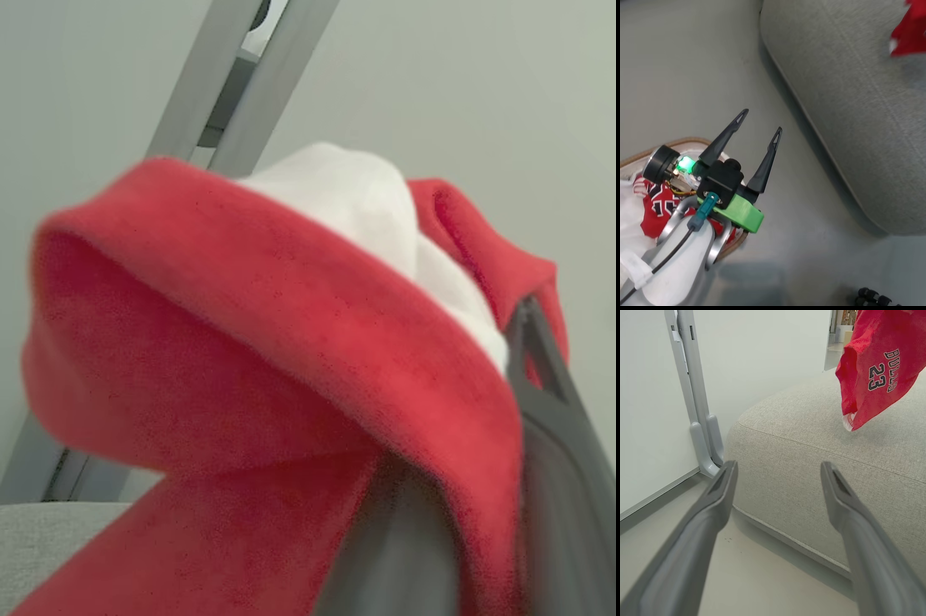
If you stretched a string from the spot at (157, 2) straight to the spot at (354, 55), how long would it be, in meters?
0.166 m

How far does the camera sit from the spot at (157, 2), in meters?
0.522 m

I'd like to know the distance between the spot at (80, 18) and the spot at (31, 571). (Unit: meters)
0.397 m

For this image, determine the depth of the spot at (84, 2). (Unit: meters)
0.517 m

Need the camera-distance difference: the spot at (271, 126) minus the spot at (31, 571). (Unit: meters)
0.197 m

So how far away from us is the spot at (80, 18) in this picture, in meters?
0.523 m

What's the range from the camera to the spot at (54, 80), in meters?
0.547 m

Is the spot at (354, 55) more distant from the camera than 0.2 m? Answer yes or no.
yes

